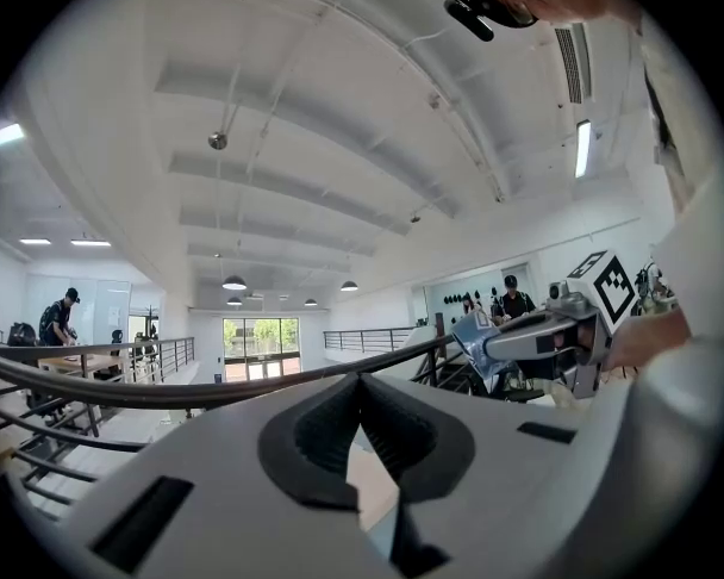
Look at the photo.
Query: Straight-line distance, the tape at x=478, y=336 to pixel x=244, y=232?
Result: 14.9 feet
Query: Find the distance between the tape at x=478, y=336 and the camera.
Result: 0.6 feet
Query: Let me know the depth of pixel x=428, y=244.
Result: 15.3 feet
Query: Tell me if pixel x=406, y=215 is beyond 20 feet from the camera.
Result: nope
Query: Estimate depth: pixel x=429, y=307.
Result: 19.9 feet
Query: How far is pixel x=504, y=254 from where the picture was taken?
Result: 10.7 feet
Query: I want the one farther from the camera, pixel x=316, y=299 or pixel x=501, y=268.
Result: pixel x=316, y=299
